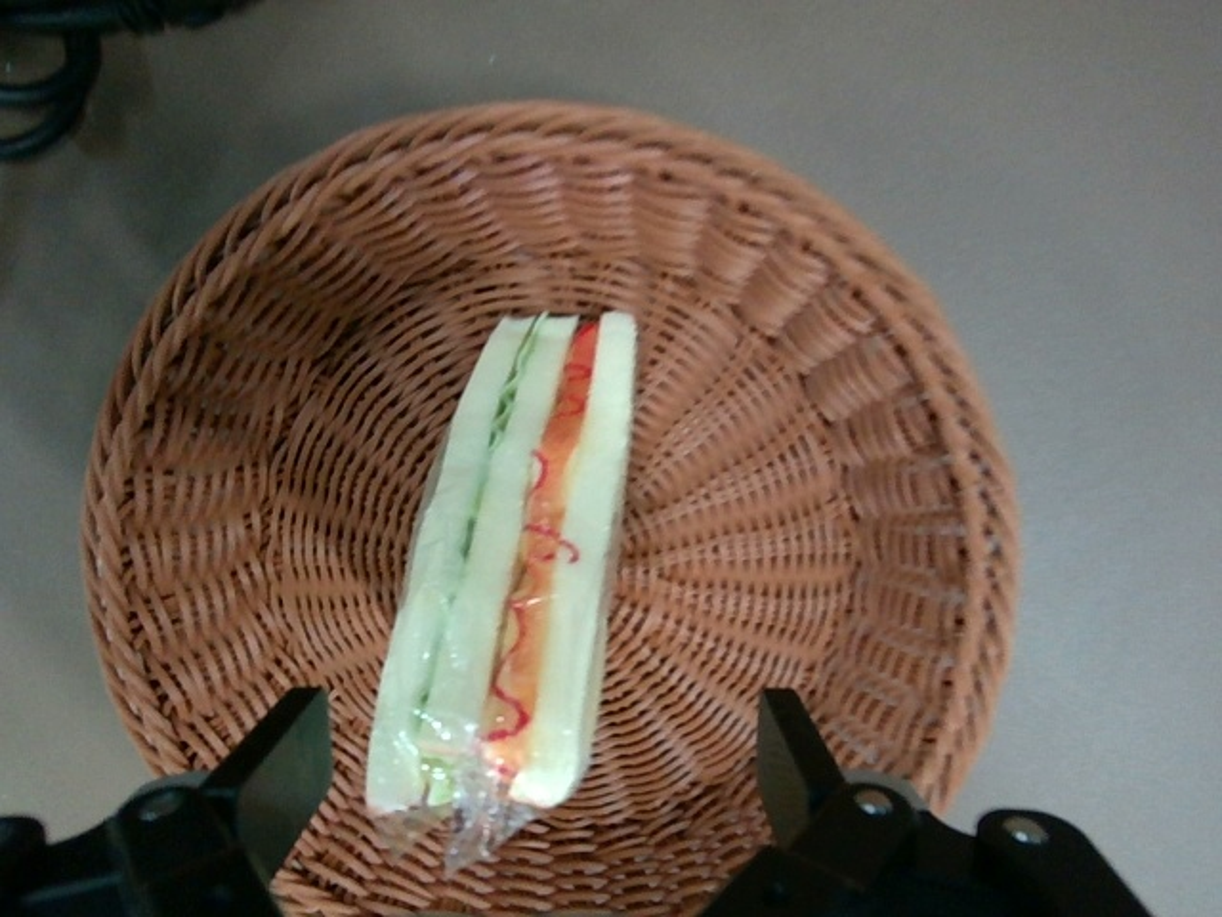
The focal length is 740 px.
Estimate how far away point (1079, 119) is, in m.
0.251
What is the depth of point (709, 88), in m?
0.256
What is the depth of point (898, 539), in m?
0.250
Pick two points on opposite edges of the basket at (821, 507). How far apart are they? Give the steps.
Real size ≈ 28.7 cm
Edges: (86, 509), (1014, 509)
Apparent size = 1014 − 86 = 928 px
